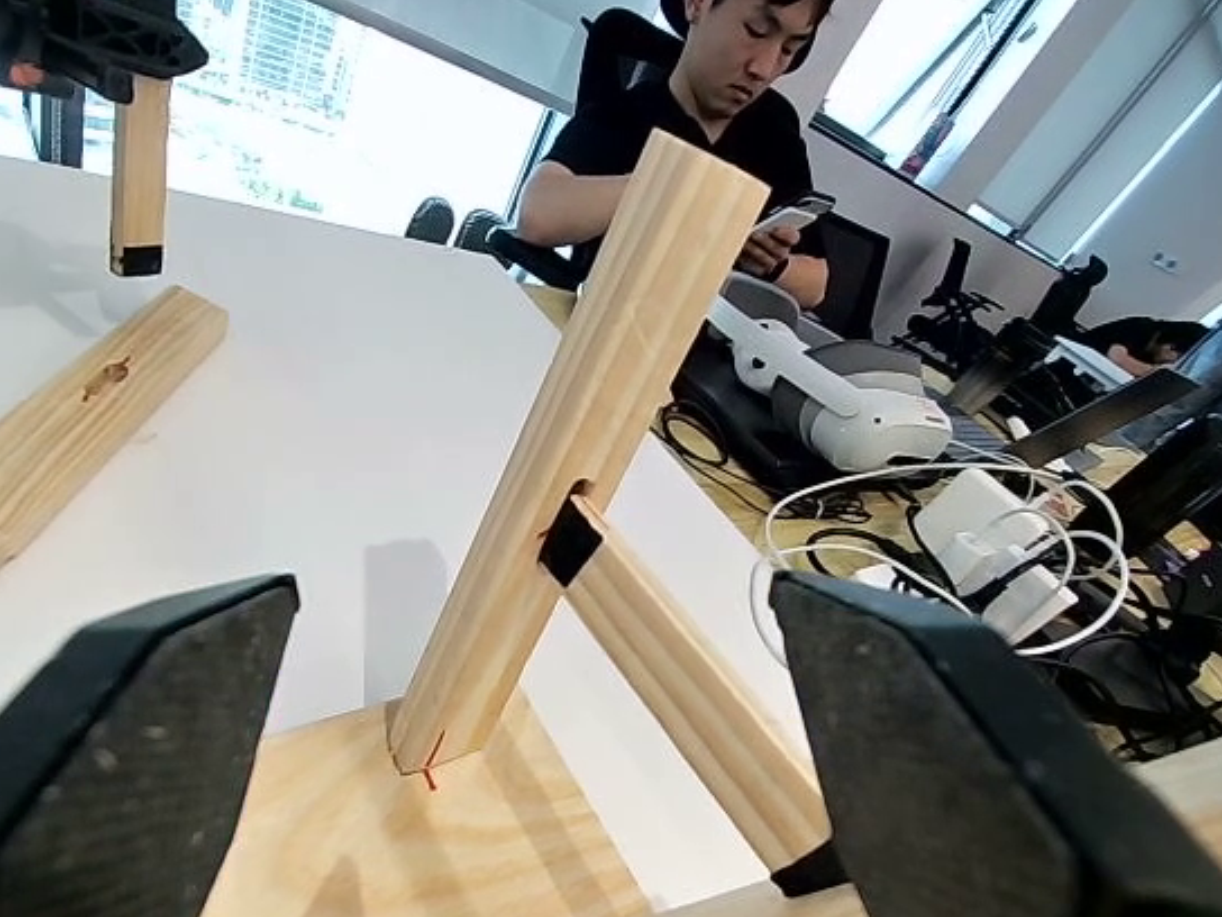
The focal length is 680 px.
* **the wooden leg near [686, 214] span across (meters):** 0.034
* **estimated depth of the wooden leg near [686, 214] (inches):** 6.9
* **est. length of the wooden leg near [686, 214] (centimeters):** 21.2
